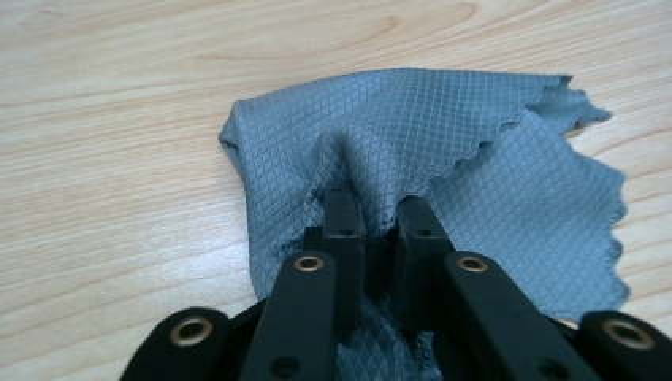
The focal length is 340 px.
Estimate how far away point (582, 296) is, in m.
0.088
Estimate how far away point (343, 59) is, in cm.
15.8
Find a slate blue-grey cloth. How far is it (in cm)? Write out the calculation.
Location: (444, 135)
Edge pixels: (244, 181), (620, 199)
Size in the image = √((620 - 244)² + (199 - 181)²) = 376 px
True size ≈ 11.4 cm
Distance = focal length × true size / size in the image = 340 × 11.4 / 376 = 10.3 cm
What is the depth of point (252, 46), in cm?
16.4
